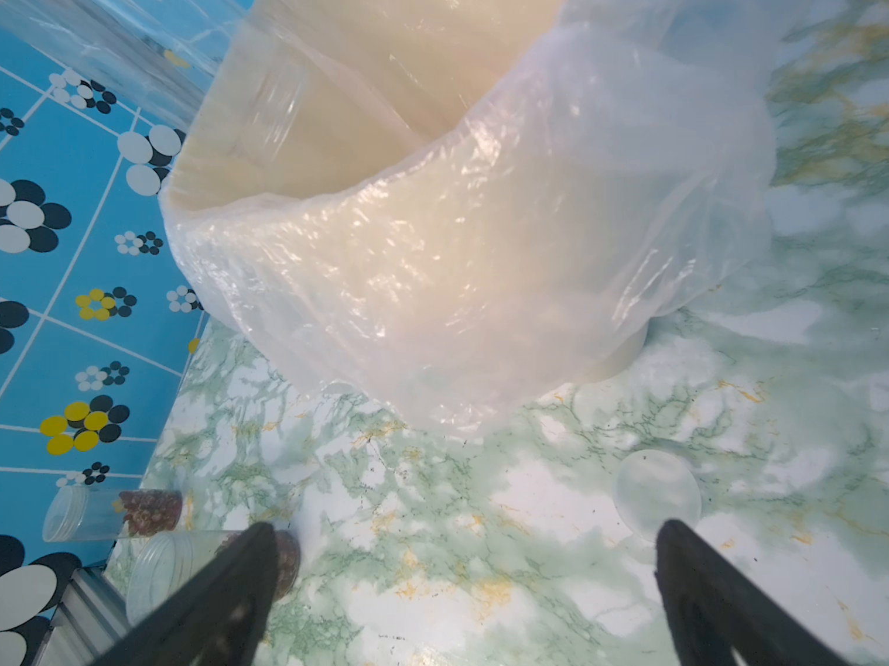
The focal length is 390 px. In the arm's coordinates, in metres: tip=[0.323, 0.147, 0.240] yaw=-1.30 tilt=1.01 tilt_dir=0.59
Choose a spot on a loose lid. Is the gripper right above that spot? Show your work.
Loose lid: pixel (657, 492)
Spot straight below the gripper: (606, 539)
Gap right in the image: about 0.039 m
Gap up in the image: about 0.028 m
Image right, in the arm's axes = (cos(yaw), sin(yaw)) = (cos(-1.30), sin(-1.30)) = (0.267, -0.964)
Image up, in the arm's axes = (-sin(yaw), cos(yaw)) = (0.964, 0.267)
Move = gap right * image right + gap up * image up = 0.039 * (0.267, -0.964) + 0.028 * (0.964, 0.267) = (0.037, -0.030) m
New position = tip + move = (0.323, 0.147) + (0.037, -0.030) = (0.360, 0.117) m
Length of the move = sqrt(0.037^2 + (-0.030)^2) = 0.048 m
Lined up (within 0.02 m)? 0.048 >= 0.02, so no
